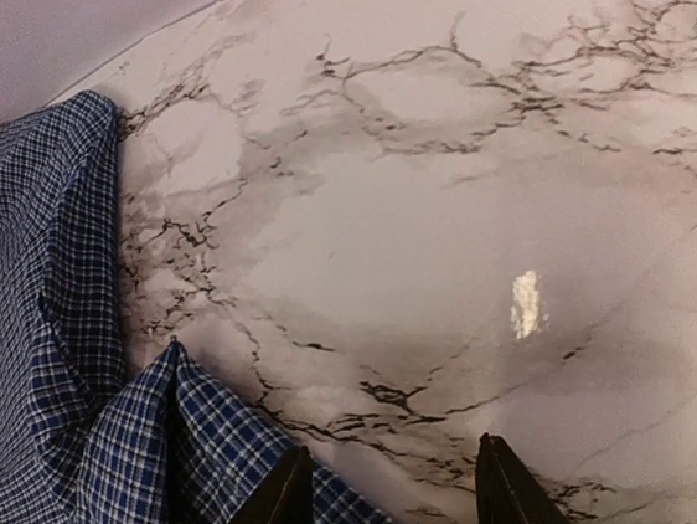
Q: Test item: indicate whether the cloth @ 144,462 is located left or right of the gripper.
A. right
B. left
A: B.
